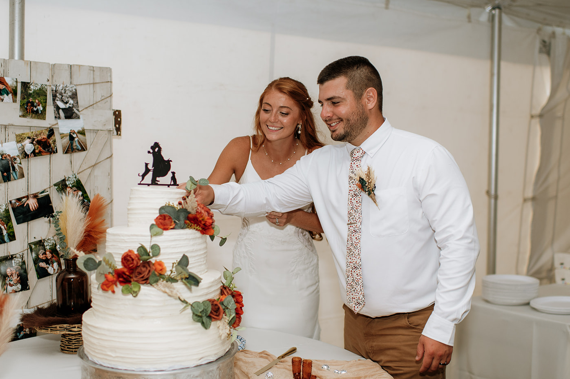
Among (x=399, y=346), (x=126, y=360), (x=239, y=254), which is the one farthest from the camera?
(x=239, y=254)

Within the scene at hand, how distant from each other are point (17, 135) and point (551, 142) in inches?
190

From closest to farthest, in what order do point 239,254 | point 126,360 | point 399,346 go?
point 126,360, point 399,346, point 239,254

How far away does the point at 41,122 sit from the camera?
3120 mm

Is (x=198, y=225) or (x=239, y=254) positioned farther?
(x=239, y=254)

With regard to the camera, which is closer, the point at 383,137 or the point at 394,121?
the point at 383,137

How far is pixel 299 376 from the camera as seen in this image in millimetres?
1755

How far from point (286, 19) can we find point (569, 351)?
298 centimetres

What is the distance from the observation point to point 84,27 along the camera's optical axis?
3.21m

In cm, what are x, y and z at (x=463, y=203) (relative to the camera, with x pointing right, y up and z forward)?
(74, -6, 202)

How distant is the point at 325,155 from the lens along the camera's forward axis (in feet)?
8.30

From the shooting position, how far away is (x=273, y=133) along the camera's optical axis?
9.27ft

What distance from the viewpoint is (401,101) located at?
170 inches

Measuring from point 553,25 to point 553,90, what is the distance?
0.66 metres

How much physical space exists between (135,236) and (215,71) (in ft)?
7.81

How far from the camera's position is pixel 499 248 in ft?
16.0

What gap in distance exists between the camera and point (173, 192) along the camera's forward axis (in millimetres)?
1601

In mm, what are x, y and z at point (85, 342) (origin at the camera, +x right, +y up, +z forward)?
(-614, -471, 1497)

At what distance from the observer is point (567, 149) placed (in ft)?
16.6

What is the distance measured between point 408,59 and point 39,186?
3.16m

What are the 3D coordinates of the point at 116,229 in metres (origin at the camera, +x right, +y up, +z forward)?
(-0.53, -0.12, 1.52)

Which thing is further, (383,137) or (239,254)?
(239,254)

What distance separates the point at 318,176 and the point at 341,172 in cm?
16
